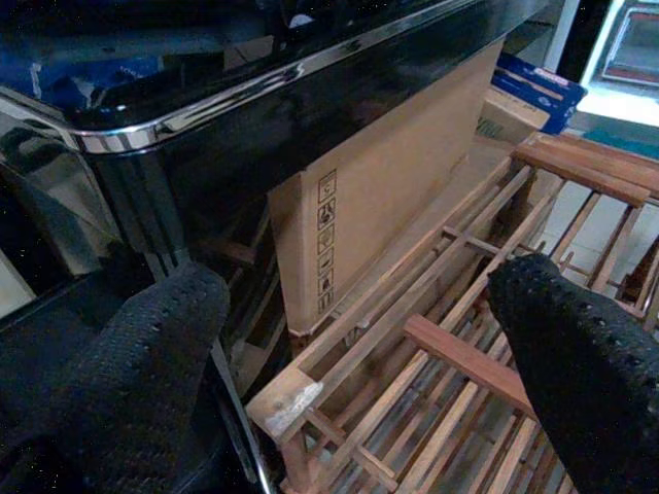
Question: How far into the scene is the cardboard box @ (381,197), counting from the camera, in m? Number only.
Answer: 0.413

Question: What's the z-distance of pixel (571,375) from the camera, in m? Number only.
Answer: 0.072

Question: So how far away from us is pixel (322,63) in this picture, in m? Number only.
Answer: 0.245

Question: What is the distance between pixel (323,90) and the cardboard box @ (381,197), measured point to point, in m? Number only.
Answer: 0.176

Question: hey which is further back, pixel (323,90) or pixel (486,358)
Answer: pixel (486,358)

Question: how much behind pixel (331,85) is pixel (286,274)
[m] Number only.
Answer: 0.103

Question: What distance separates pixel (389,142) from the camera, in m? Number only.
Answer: 0.379

